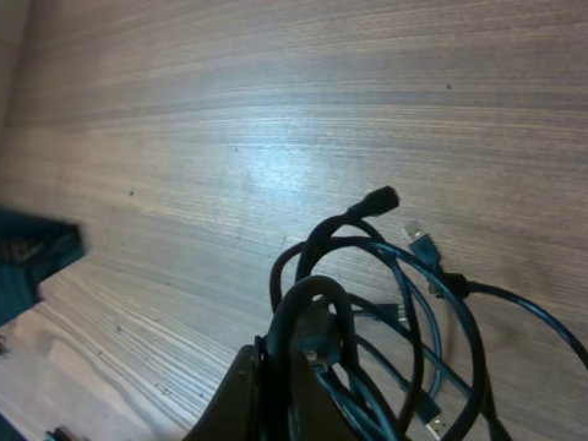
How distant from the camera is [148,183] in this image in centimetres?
53.6

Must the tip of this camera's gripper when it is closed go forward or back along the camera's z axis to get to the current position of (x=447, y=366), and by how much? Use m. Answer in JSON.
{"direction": "forward", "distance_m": 0.222}

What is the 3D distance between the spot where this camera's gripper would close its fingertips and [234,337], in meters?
0.357

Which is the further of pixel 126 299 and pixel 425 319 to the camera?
pixel 126 299

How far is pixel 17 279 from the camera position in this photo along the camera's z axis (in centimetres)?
11.8

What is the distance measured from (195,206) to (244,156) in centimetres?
9.1

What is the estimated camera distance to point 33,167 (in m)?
0.708

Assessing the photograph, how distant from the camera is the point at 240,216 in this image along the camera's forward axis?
44.9cm

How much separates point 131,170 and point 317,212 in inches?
12.13

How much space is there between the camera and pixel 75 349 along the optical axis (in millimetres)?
580

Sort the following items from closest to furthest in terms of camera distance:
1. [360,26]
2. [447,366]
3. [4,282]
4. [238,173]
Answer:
[4,282]
[447,366]
[360,26]
[238,173]

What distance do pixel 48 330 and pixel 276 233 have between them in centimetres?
46.1

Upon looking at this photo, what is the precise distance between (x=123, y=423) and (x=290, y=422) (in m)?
0.552

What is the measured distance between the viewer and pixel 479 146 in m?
0.332

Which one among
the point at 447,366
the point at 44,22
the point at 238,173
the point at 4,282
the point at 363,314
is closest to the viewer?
the point at 4,282

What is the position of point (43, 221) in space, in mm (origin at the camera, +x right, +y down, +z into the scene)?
(-107, 0, 164)

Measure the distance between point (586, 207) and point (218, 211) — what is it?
13.56 inches

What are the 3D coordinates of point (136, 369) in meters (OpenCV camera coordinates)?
(-0.206, 0.195, 0.508)

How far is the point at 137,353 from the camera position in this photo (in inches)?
20.08

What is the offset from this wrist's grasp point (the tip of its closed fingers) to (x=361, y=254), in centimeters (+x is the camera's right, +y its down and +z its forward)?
(6.7, -0.3, 27.7)

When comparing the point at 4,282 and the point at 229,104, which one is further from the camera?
the point at 229,104

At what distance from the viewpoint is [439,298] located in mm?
331

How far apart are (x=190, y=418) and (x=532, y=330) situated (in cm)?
36.5

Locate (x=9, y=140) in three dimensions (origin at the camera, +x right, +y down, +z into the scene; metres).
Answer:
(-0.579, -0.163, 0.772)

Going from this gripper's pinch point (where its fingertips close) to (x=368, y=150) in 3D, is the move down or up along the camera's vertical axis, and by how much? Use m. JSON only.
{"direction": "up", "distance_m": 0.101}

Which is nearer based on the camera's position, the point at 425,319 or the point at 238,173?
the point at 425,319

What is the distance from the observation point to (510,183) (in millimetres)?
318
